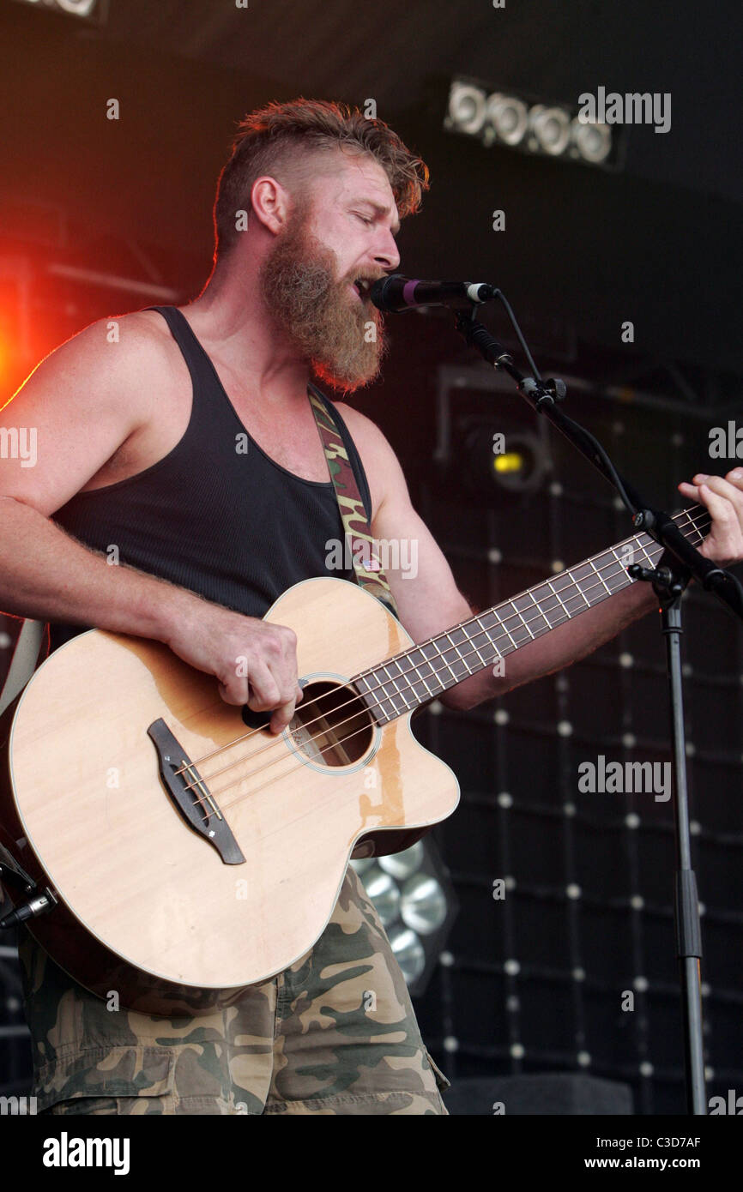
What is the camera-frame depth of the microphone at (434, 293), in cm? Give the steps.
Opposite edges: (370, 300), (498, 291)
Actual size across the view ≈ 27.2 cm
Apparent size = √((498 − 370)² + (300 − 291)²) = 128 px
Focal length ≈ 1220 px
Distance = focal length × actual size ÷ apparent size = 1220 × 27.2 ÷ 128 = 259.2 cm
